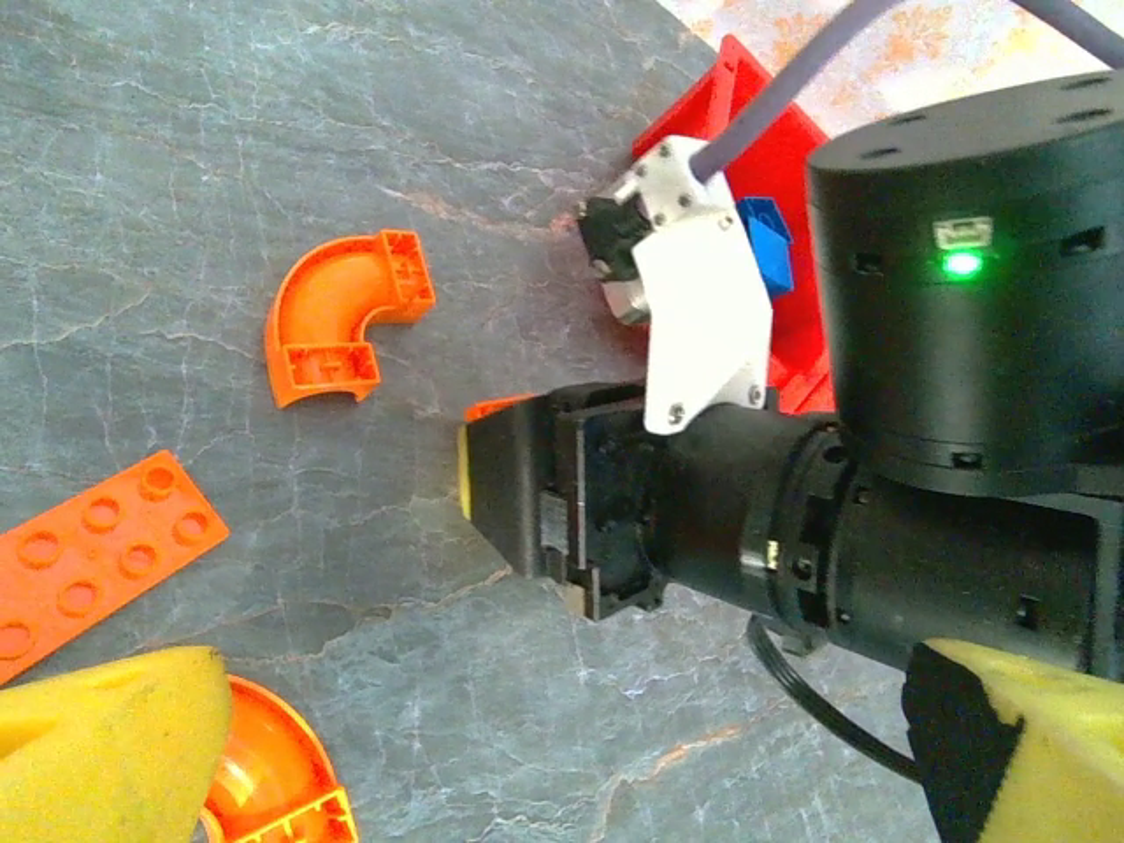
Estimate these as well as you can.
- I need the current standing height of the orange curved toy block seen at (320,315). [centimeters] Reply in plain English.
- I'd say 1.8cm.
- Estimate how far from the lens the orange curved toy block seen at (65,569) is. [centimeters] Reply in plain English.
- That's 17.8cm.
